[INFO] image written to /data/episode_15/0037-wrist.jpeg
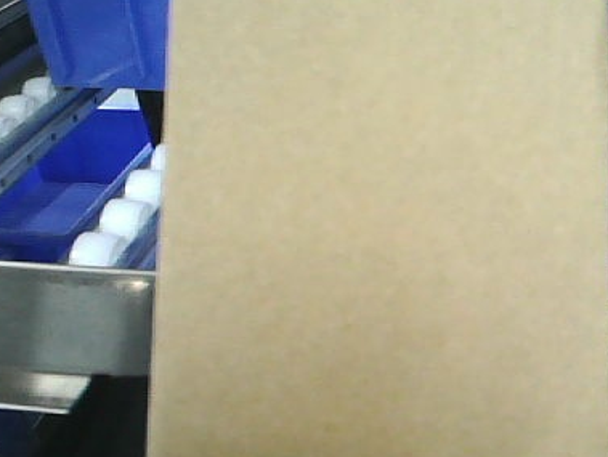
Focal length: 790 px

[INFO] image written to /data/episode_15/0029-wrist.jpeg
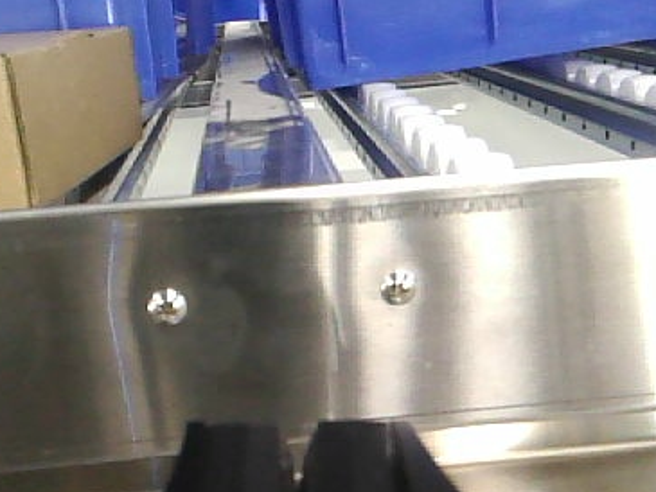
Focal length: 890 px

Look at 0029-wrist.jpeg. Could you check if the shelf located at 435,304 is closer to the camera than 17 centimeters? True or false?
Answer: False.
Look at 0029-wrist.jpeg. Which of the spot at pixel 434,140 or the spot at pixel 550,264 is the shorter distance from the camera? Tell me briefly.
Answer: The spot at pixel 550,264, by the look of it.
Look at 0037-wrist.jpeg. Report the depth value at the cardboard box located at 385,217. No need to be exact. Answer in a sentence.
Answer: The depth is 9 centimeters.
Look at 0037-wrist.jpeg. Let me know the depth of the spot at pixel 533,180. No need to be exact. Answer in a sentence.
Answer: The camera is 8 centimeters from the spot at pixel 533,180.
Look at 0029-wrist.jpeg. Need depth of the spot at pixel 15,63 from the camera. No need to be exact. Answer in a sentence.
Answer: I'd say 24 centimeters.
